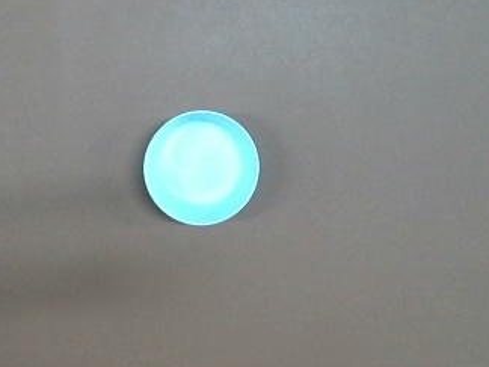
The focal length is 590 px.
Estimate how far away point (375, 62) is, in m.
0.621
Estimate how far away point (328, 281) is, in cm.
66.8
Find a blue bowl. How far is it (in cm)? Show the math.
Position in the image: (201, 165)
Opposite edges: (144, 168), (258, 168)
Size in pixels = 258 - 144 = 114 px
Actual size ≈ 12.1 cm
Distance = focal length × actual size / size in pixels = 590 × 12.1 / 114 = 62.6 cm
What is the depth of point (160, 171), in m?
0.625
